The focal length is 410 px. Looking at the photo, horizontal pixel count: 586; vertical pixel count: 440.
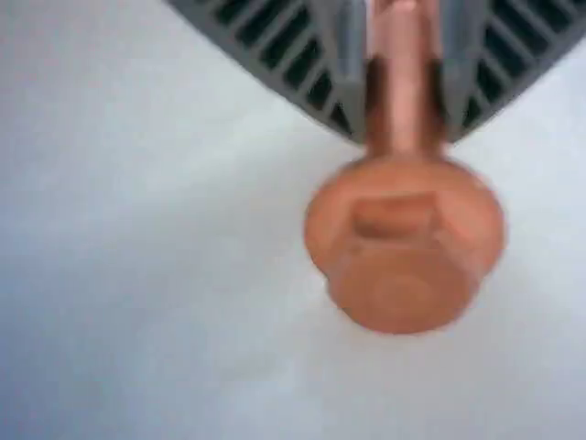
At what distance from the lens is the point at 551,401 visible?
0.164 m

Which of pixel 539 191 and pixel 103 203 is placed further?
pixel 103 203

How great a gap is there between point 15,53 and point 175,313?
12.0 cm

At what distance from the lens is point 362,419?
206mm

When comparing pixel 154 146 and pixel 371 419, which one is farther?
pixel 371 419

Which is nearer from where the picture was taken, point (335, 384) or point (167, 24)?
point (167, 24)

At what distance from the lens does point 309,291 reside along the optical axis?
163 mm

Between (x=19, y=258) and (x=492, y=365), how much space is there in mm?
218

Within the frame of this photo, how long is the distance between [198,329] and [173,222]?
6.3 centimetres

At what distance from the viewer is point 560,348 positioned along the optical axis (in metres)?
0.147

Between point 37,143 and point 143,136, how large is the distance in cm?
4.7

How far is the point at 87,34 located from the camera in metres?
0.126

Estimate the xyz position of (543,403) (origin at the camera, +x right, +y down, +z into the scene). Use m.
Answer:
(0.101, 0.074, 0.166)

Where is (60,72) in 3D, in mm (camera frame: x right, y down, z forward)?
(-76, -48, 136)

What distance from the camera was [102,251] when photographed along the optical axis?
182 millimetres

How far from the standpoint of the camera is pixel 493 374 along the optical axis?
164mm

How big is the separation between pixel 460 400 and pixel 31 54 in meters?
0.209

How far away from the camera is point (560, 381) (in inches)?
6.17

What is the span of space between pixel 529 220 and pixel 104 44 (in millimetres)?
138

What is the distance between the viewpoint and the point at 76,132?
149 mm

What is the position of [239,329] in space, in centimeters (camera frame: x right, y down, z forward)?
(-2.4, 5.0, 18.9)
